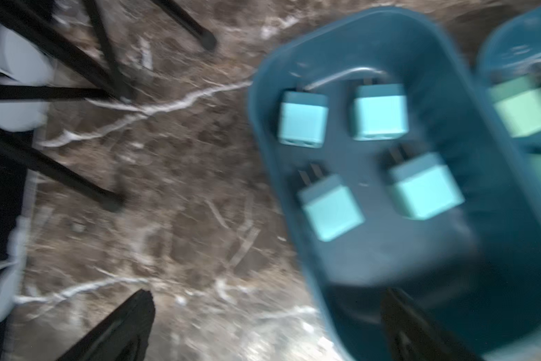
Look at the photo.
Up or down from the gripper's aim in the wrist cam: how far to the mint green plug at (524, 108) in cm? Answer: Just 4.1 cm up.
Up or down from the gripper's aim in the wrist cam: how far to the light blue plastic cube plug at (302, 122) in cm? Answer: Just 2.5 cm up.
how far forward must the claw go to be level with the light blue plastic cube plug at (302, 122)
(Unit: cm) Answer: 15.0 cm or so.
